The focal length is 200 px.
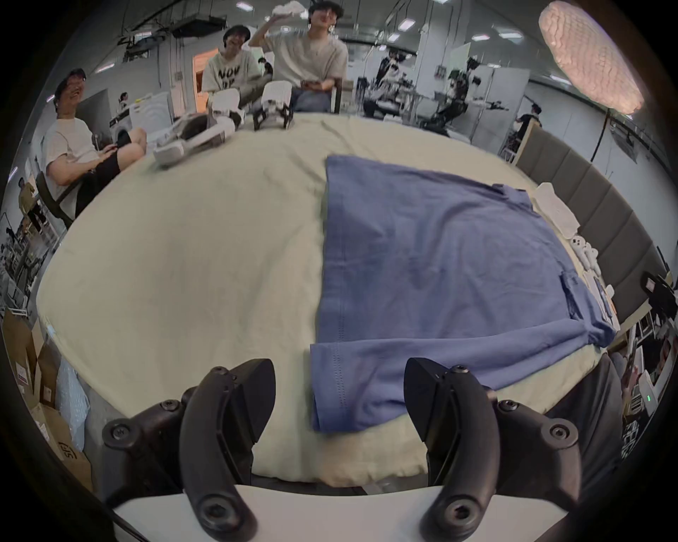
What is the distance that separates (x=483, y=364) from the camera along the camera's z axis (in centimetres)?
14.4

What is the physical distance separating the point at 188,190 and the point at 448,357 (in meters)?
0.45

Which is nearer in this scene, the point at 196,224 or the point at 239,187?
the point at 196,224

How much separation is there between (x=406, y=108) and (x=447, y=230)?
4599 mm

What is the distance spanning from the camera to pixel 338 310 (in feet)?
0.56

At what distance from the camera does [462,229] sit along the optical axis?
0.27 m

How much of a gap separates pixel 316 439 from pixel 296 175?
0.35 m

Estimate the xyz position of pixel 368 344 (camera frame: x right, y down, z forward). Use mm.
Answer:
(21, 54, 142)

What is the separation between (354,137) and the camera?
0.50 meters

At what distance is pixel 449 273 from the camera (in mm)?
211

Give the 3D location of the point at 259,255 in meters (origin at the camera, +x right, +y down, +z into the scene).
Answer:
(-0.085, -0.017, 0.201)

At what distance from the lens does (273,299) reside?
0.563 feet

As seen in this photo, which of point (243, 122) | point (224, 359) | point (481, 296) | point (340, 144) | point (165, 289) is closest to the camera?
point (224, 359)

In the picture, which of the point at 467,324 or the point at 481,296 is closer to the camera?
the point at 467,324

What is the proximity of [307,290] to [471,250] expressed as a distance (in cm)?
23.2

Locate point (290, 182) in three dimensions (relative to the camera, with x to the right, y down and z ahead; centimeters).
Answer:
(-7.9, -14.4, 29.7)

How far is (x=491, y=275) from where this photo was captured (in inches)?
8.70

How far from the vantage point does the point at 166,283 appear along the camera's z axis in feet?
0.54

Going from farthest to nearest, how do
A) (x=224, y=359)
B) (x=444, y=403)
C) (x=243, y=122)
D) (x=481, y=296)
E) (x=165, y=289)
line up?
(x=243, y=122)
(x=481, y=296)
(x=165, y=289)
(x=224, y=359)
(x=444, y=403)

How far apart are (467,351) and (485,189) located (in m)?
0.44

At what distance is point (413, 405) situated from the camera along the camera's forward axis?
0.09 metres

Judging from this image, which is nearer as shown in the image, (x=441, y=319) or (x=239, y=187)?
(x=441, y=319)

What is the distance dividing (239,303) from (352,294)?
0.10 m
